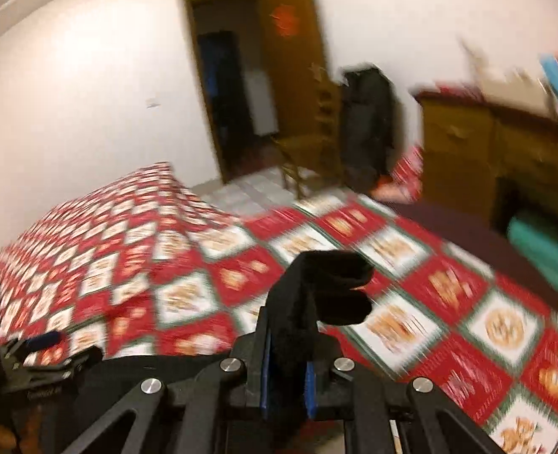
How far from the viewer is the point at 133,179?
43.48 inches

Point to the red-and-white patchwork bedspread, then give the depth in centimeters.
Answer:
[470, 336], 19.7 centimeters

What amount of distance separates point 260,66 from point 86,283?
433.7 centimetres

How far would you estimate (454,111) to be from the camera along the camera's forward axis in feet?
2.025

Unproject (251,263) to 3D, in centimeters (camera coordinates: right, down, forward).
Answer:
(-4.1, 5.4, 38.3)

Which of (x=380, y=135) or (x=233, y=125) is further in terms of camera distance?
(x=233, y=125)

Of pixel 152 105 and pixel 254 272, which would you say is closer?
pixel 254 272

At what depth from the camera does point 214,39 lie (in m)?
3.193

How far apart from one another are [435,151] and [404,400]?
0.916 m

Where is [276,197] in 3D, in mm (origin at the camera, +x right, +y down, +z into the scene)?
(-17, -238, 2122)

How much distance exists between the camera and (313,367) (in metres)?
0.073

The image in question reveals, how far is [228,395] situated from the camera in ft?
0.207

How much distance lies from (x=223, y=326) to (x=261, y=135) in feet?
13.986

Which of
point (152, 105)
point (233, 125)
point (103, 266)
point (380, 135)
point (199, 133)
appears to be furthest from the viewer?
point (233, 125)

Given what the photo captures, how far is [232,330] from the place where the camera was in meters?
0.279

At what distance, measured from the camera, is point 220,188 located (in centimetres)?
261.8

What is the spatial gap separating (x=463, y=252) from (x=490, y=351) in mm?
167

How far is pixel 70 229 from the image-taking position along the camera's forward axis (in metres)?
0.783
